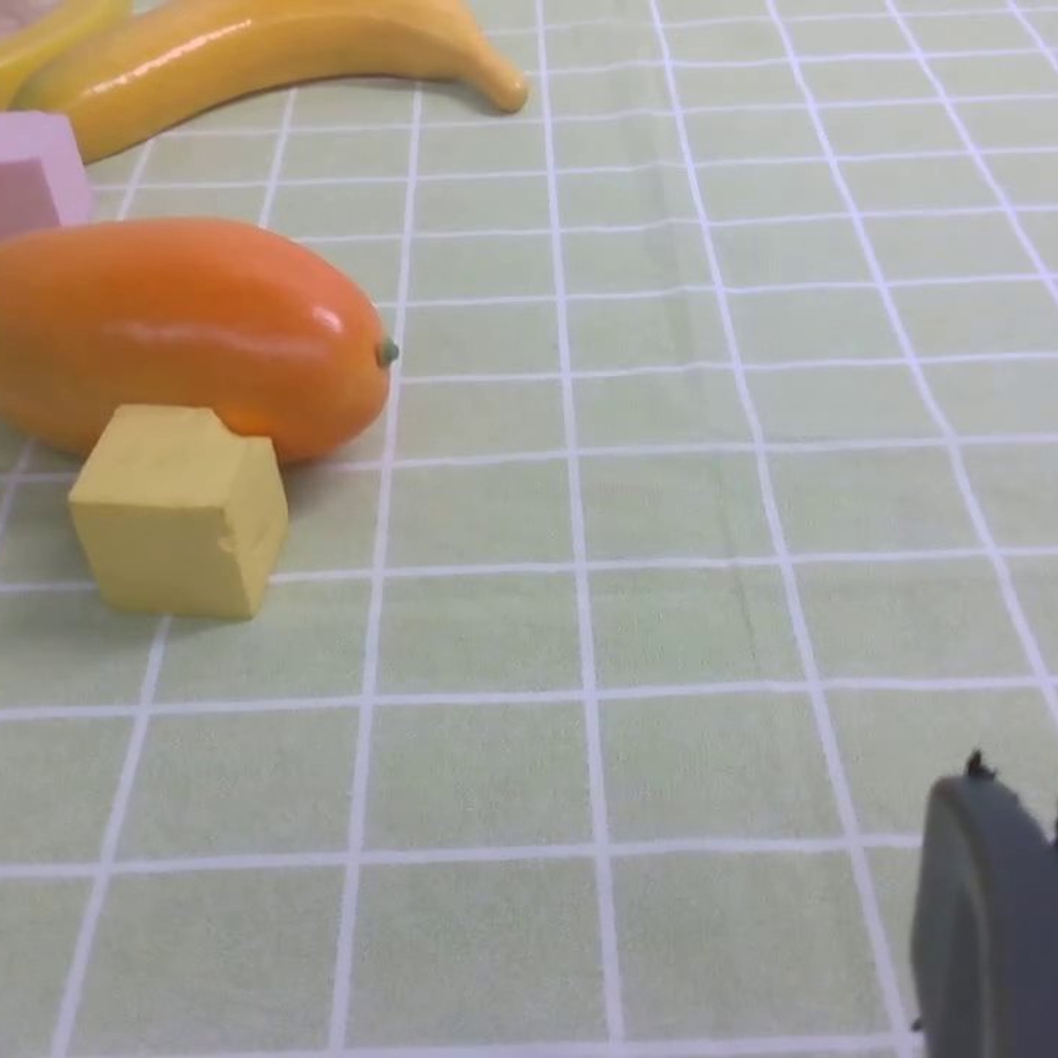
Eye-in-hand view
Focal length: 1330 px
[request] On which side should I place a label so it stays clear of the mango, right or left?
[reply] Right
[request] Splitting the photo down the middle, which half would be wrong to throw away if the mango is needed, right or left?
[reply] Left
[request] Would the yellow cube near 181,509 get closer to the centre if the camera's view shifted right?
[reply] No
